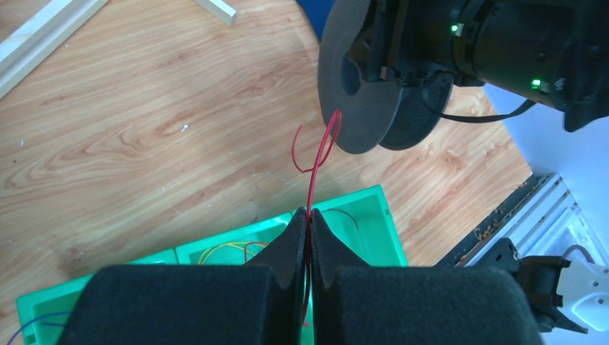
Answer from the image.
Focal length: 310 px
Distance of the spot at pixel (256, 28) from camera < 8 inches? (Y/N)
N
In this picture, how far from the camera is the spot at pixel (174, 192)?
From the lens, the spot at pixel (174, 192) is about 14.7 inches away.
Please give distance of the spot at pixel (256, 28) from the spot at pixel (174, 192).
distance from the spot at pixel (256, 28) to the spot at pixel (174, 192) is roughly 10.5 inches
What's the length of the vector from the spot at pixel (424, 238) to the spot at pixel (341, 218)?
The straight-line distance between the spot at pixel (424, 238) and the spot at pixel (341, 218) is 5.8 inches.
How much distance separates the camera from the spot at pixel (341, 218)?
The scene depth at the spot at pixel (341, 218) is 17.2 inches.
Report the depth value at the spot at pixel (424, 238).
The depth of the spot at pixel (424, 238) is 19.0 inches.
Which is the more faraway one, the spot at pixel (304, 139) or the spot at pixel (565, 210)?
Between the spot at pixel (565, 210) and the spot at pixel (304, 139), the one that lies farther from the camera is the spot at pixel (565, 210).
